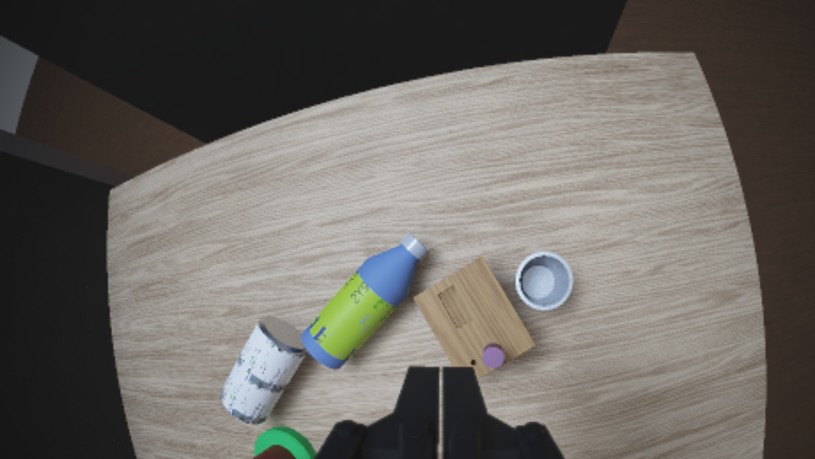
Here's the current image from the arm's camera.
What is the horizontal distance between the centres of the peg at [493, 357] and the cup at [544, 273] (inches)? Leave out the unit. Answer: 3.1
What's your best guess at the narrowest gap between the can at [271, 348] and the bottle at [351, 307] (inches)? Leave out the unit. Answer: 0.5
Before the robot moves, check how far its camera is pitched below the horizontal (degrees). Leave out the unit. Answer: 74
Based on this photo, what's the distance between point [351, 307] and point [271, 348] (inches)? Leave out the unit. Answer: 4.0
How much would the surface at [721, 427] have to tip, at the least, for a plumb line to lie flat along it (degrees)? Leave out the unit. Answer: 90
